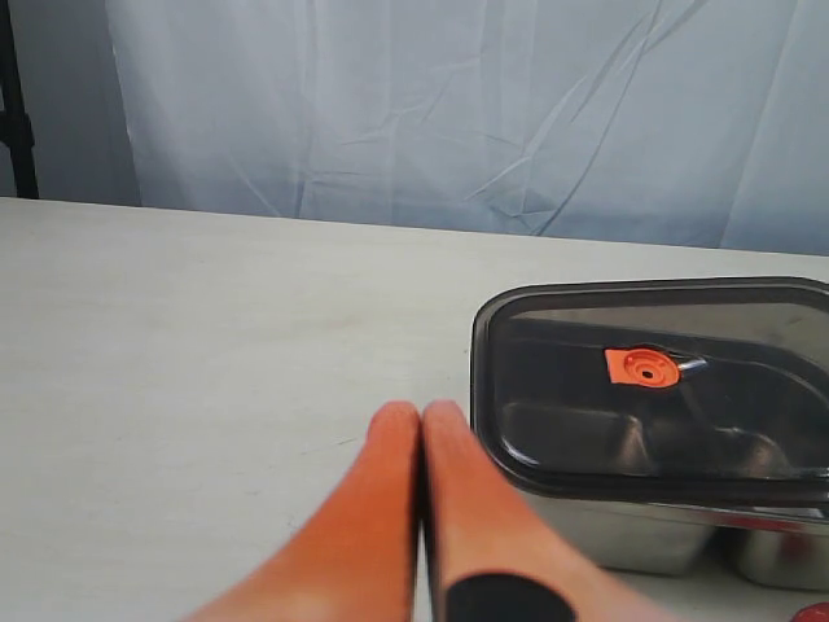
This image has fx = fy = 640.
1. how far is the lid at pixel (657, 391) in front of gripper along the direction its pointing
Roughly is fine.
roughly 197 mm
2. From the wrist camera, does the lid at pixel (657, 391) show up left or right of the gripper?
right
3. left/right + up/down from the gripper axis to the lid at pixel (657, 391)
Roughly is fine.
right 128 mm; down 102 mm
